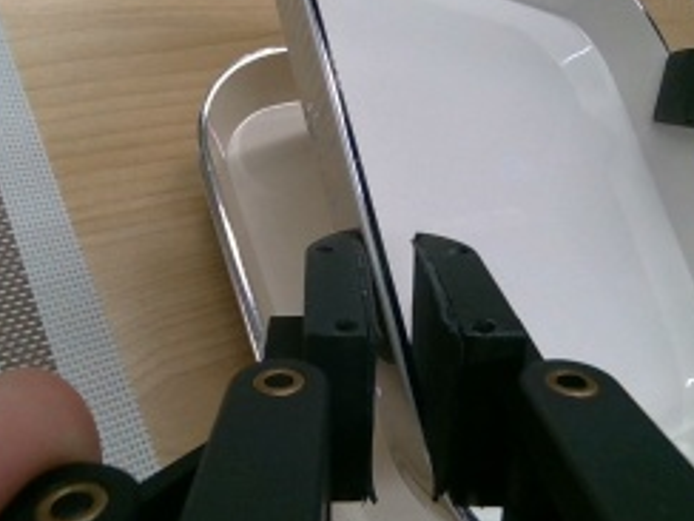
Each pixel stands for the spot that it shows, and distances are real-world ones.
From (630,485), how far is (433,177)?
0.122m

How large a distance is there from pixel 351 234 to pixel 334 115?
0.080ft

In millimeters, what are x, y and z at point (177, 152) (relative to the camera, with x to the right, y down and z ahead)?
(-53, -34, 190)

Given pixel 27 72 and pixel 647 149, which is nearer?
pixel 27 72

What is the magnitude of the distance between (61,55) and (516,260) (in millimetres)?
152

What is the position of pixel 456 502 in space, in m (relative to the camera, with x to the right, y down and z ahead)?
(0.014, 0.031, 0.081)

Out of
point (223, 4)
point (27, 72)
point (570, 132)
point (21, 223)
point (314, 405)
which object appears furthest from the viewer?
point (223, 4)

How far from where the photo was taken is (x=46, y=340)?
0.480 ft

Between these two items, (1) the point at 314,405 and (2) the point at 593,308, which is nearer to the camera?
(1) the point at 314,405

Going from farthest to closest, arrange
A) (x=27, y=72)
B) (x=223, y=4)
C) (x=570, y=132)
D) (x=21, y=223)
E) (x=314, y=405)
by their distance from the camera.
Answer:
(x=223, y=4), (x=570, y=132), (x=27, y=72), (x=21, y=223), (x=314, y=405)

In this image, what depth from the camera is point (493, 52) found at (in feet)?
0.658

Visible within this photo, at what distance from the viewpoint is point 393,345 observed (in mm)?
93

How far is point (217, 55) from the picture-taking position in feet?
0.715

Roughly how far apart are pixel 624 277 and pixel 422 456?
0.434 ft

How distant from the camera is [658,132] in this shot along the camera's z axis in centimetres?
21.4

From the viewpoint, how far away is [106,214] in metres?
0.169

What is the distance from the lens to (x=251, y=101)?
197 mm

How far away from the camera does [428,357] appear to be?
0.286ft

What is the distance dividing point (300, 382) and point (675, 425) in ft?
0.491

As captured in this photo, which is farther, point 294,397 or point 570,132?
point 570,132

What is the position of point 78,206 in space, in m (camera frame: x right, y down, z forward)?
(-0.074, -0.015, 0.167)

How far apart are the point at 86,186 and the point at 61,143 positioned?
0.052ft

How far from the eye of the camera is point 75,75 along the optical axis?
0.188 metres
